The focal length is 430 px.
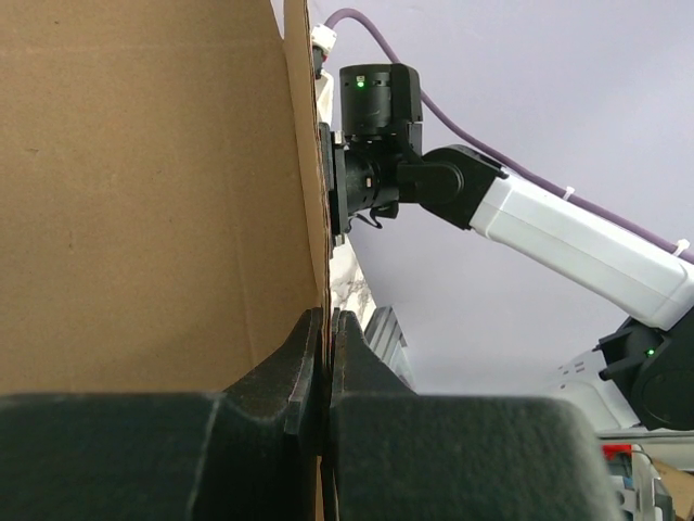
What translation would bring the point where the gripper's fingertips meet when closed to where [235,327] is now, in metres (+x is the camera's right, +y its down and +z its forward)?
(-0.034, 0.003, 0.001)

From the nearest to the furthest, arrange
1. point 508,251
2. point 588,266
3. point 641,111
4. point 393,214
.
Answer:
1. point 588,266
2. point 393,214
3. point 641,111
4. point 508,251

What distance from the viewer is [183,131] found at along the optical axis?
15.1cm

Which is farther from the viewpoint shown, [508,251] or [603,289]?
[508,251]

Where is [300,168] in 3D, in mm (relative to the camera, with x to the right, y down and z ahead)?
(-17, -34, 148)

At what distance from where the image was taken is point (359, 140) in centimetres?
38.0

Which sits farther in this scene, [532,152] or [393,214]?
[532,152]

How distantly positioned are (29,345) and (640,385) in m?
0.400

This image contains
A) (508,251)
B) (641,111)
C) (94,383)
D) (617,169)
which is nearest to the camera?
(94,383)

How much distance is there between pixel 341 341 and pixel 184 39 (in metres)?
0.122

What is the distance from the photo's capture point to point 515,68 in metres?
0.548

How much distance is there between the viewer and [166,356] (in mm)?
149

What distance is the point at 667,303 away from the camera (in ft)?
1.073

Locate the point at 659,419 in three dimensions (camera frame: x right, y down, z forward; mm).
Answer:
(248, 123, 337)

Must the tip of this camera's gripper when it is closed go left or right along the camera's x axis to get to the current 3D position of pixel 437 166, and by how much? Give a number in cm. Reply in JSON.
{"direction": "right", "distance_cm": 7.7}

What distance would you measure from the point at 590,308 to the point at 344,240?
51.1 centimetres

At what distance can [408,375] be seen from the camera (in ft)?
2.678

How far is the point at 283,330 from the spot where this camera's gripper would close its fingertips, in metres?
0.017

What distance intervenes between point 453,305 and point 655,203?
0.329 meters

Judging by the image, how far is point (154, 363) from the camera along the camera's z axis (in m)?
0.149

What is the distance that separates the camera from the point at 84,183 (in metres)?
0.149

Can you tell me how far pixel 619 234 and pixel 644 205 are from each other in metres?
0.309

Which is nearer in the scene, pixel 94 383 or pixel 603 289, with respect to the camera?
pixel 94 383

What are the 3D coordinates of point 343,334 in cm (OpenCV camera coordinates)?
(-0.2, 1.8, 11.4)

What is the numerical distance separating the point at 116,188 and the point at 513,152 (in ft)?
1.823

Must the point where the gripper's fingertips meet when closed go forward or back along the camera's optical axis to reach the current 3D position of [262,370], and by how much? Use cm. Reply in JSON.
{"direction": "back", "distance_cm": 5.9}

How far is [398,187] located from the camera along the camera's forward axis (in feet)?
1.212
